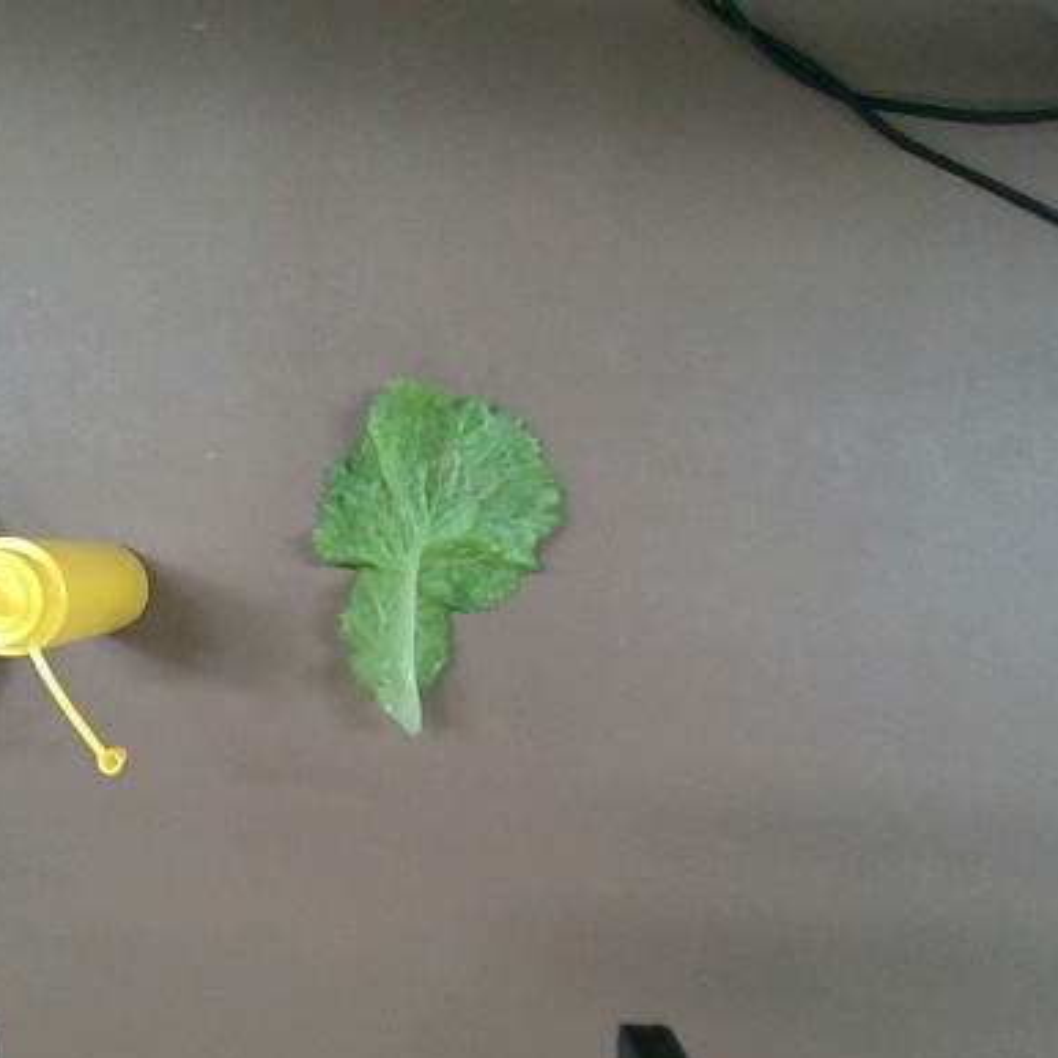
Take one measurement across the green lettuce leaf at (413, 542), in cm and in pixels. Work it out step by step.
True span: about 13.9 cm
Edge pixels: (345, 637), (505, 415)
Apparent span = sqrt((505 - 345)^2 + (637 - 415)^2) = 274 px
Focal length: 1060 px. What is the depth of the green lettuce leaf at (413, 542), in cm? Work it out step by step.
Distance = focal length * true span / apparent span = 1060 * 13.9 / 274 = 53.8 cm
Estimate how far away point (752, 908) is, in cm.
56.8
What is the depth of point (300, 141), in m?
0.534
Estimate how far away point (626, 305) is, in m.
0.537
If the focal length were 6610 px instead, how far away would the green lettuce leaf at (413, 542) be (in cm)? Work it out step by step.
Distance = focal length * true span / apparent span = 6610 * 13.9 / 274 = 335.3 cm
